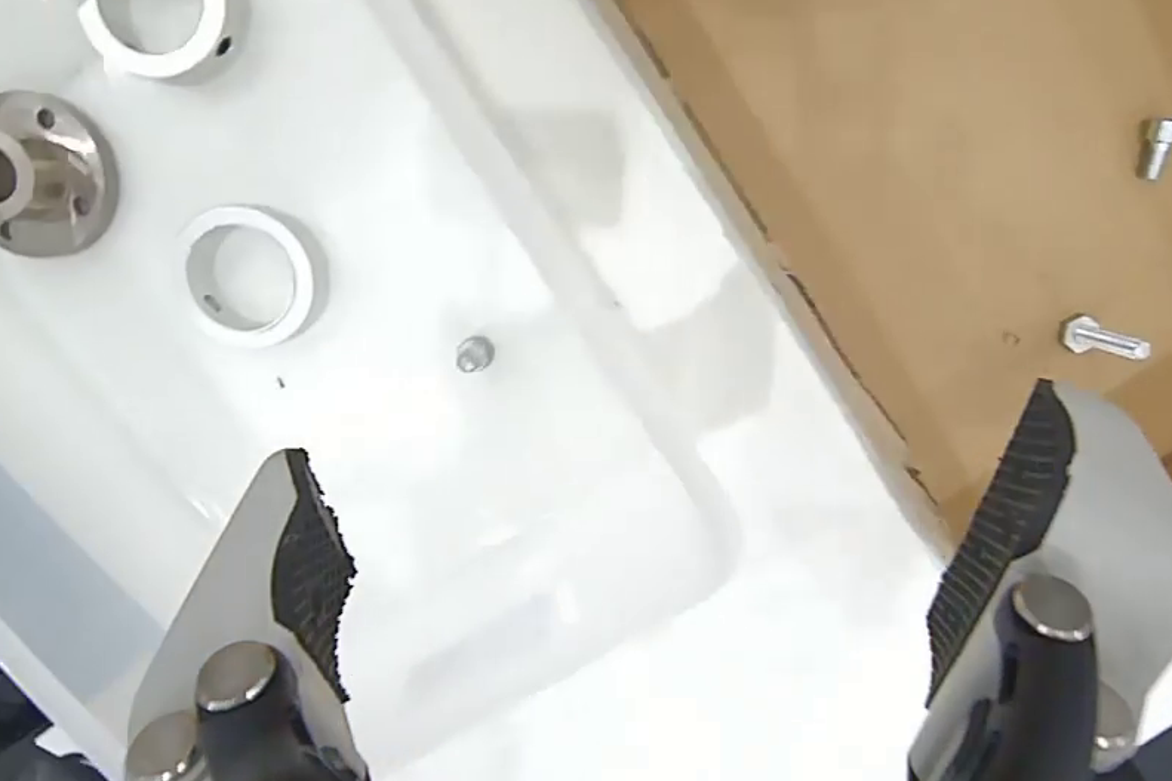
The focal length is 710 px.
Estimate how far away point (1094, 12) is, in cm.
24.6
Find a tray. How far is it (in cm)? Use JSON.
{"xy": [540, 501], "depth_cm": 28.9}
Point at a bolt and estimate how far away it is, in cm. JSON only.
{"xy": [471, 353], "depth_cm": 26.9}
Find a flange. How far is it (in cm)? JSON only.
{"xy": [37, 172], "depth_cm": 22.6}
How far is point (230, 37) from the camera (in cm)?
23.0
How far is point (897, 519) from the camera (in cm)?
29.9
